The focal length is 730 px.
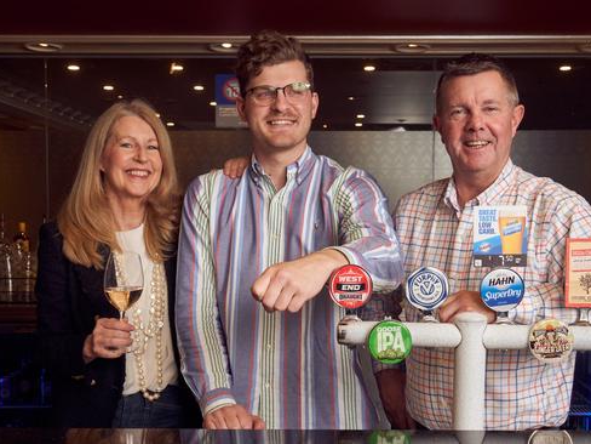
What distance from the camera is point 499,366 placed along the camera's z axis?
161 centimetres

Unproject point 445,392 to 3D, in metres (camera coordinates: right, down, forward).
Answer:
(0.33, 0.38, 1.62)

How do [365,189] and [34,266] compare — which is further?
[34,266]

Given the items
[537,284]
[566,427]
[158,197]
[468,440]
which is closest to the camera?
[468,440]

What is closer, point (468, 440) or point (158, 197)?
point (468, 440)

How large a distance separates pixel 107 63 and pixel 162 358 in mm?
2600

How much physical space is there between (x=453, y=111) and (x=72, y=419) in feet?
3.94

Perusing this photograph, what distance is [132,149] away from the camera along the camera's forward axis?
1.92 meters

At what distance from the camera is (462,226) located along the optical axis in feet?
5.63

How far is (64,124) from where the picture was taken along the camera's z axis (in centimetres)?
412

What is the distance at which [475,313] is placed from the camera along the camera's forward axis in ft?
3.36

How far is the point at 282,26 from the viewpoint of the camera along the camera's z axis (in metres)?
3.32

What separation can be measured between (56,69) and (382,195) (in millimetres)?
2972

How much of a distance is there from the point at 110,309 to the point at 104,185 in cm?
35

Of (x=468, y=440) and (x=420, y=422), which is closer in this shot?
(x=468, y=440)

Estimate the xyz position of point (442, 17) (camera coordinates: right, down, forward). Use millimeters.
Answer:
(642, -891, 3163)

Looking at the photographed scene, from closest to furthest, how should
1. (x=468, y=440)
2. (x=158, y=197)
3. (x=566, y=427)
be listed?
1. (x=468, y=440)
2. (x=158, y=197)
3. (x=566, y=427)

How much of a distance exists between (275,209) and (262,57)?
0.35 m

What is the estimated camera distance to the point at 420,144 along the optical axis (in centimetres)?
412

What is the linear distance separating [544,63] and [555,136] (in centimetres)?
43

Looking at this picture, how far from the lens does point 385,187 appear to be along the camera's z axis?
417cm

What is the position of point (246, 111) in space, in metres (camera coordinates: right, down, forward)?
(-0.11, -0.25, 1.64)

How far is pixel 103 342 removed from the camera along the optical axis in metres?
1.61
